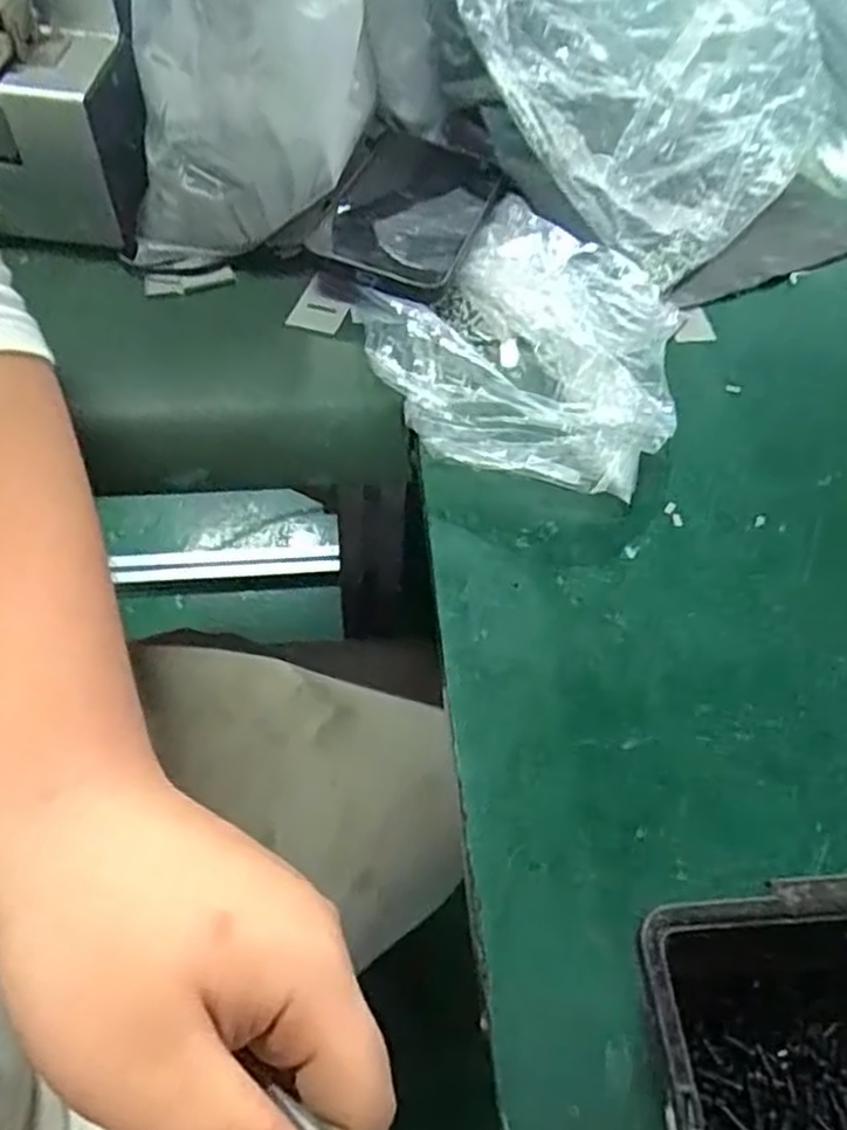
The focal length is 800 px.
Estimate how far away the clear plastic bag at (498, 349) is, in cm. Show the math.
Edges: (357, 318), (680, 318)
Physical span: about 15.5 cm
Span in pixels = 680 - 357 = 323 px
Distance = focal length * physical span / span in pixels = 800 * 15.5 / 323 = 38.4 cm
